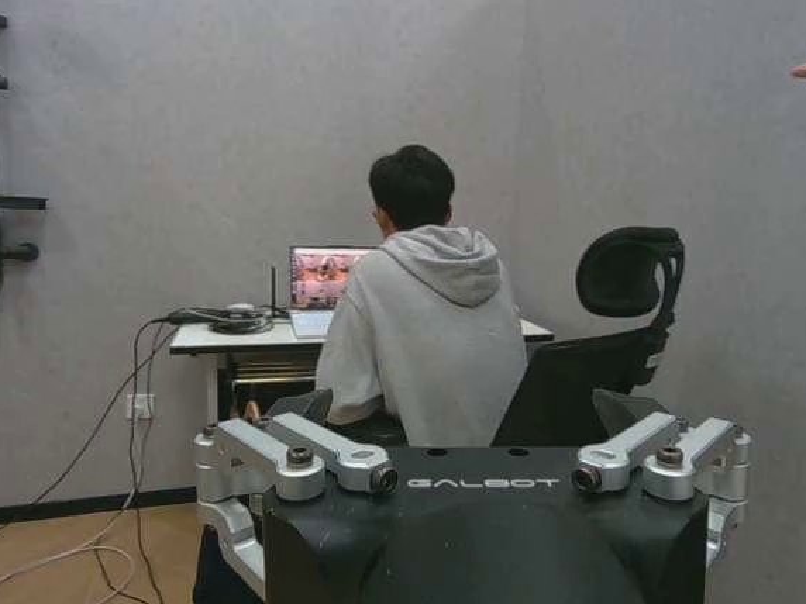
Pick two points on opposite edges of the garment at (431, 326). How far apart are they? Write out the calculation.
Actual span: about 42.2 cm
Opposite edges: (404, 429), (458, 228)
Span in pixels = sqrt((458 - 404)^2 + (429 - 228)^2) = 208 px
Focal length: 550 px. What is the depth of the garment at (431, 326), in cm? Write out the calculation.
Depth = focal length * actual span / span in pixels = 550 * 42.2 / 208 = 111.6 cm
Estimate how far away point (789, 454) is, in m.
1.140
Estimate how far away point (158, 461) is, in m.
2.019
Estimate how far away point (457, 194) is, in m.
2.231
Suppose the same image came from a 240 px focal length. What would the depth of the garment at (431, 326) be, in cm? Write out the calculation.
Depth = focal length * actual span / span in pixels = 240 * 42.2 / 208 = 48.7 cm
